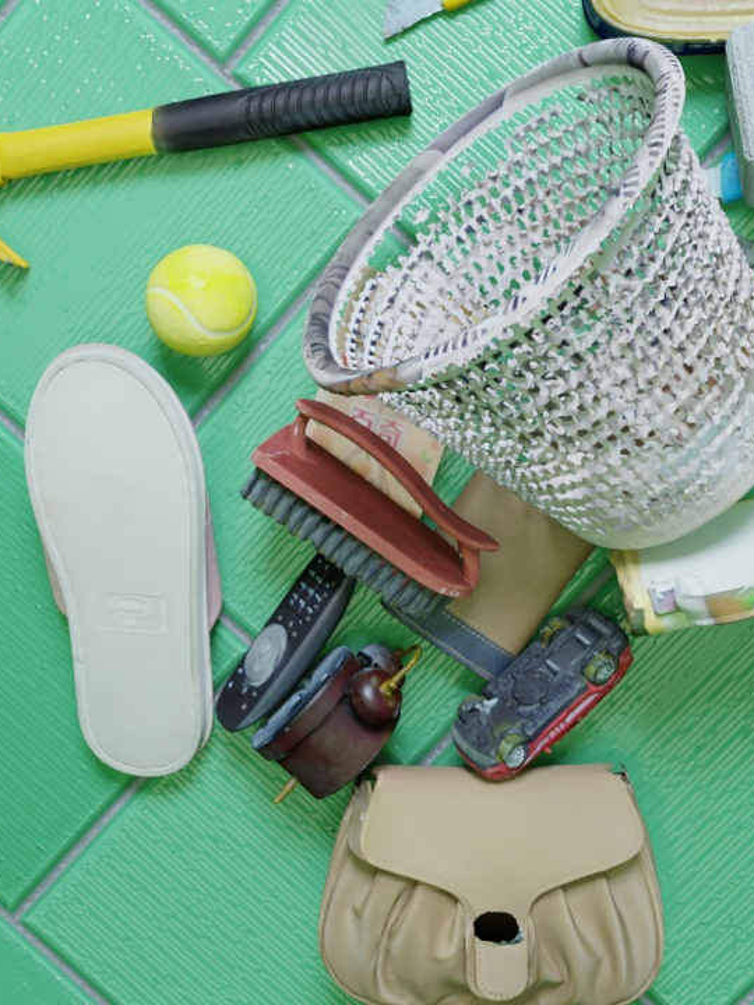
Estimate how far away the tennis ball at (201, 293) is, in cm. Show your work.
Edge pixels: (201, 244), (201, 357)
Actual size parallel to the image plane ≈ 6.7 cm
Size in the image = 357 - 244 = 113 px
Focal length ≈ 1280 px
Distance from the camera = focal length · actual size / size in the image = 1280 · 6.7 / 113 = 75.9 cm
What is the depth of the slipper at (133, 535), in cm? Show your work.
Edge pixels: (89, 344), (174, 772)
Actual size parallel to the image plane ≈ 26.6 cm
Size in the image = √((174 - 89)² + (772 - 344)²) = 436 px
Distance from the camera = focal length · actual size / size in the image = 1280 · 26.6 / 436 = 78.1 cm
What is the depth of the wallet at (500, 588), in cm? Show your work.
Edge pixels: (534, 508), (439, 648)
Actual size parallel to the image plane ≈ 10.2 cm
Size in the image = √((534 - 439)² + (648 - 508)²) = 169 px
Distance from the camera = focal length · actual size / size in the image = 1280 · 10.2 / 169 = 77.3 cm
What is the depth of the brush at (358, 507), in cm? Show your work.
Edge pixels: (269, 437), (474, 588)
Actual size parallel to the image plane ≈ 14.5 cm
Size in the image = √((474 - 269)² + (588 - 437)²) = 255 px
Distance from the camera = focal length · actual size / size in the image = 1280 · 14.5 / 255 = 72.8 cm
